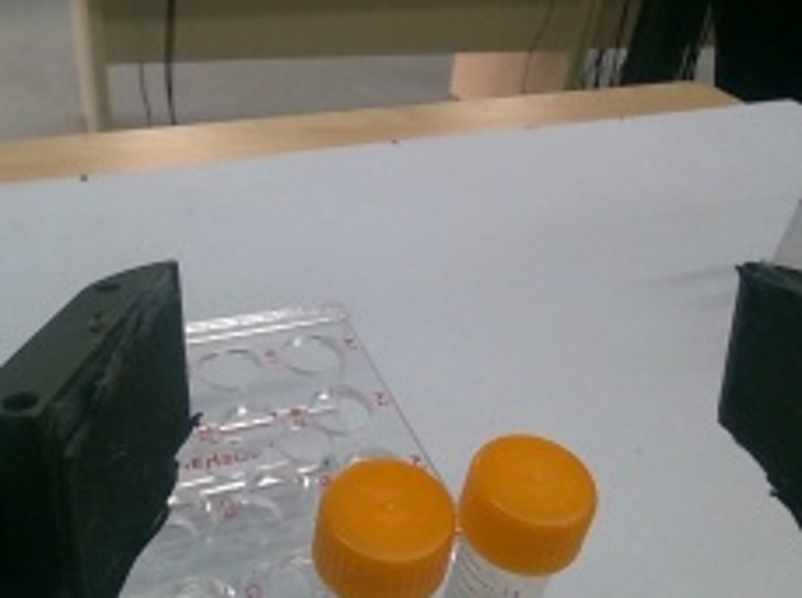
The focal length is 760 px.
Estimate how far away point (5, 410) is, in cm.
6.5
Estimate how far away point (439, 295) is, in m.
0.373
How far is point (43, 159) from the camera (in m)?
0.488
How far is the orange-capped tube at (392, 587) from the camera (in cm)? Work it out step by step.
Real span: about 1.7 cm
Edges: (327, 587), (439, 587)
Span in the image = 439 - 327 = 112 px
Depth = focal length * real span / span in the image = 760 * 1.7 / 112 = 11.5 cm
